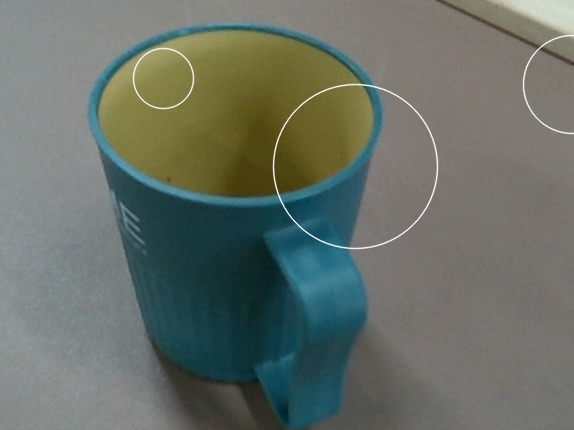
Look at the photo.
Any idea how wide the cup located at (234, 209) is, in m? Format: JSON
{"estimate_m": 0.066}

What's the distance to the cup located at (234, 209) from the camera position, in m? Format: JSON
{"estimate_m": 0.140}

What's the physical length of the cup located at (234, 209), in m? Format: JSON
{"estimate_m": 0.120}

